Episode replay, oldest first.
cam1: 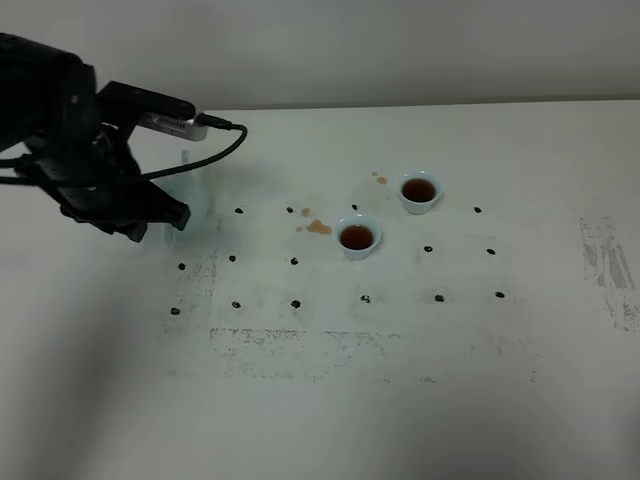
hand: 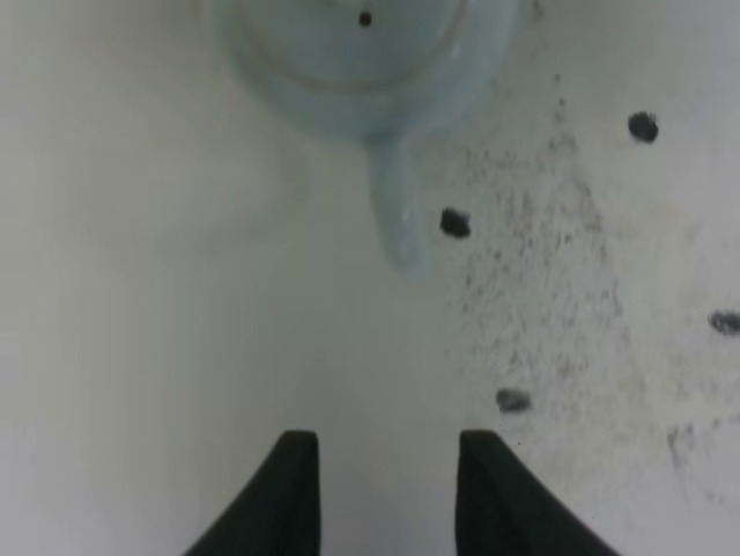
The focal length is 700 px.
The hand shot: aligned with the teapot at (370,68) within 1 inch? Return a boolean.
false
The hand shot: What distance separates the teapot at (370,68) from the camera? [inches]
approx. 8.3 inches
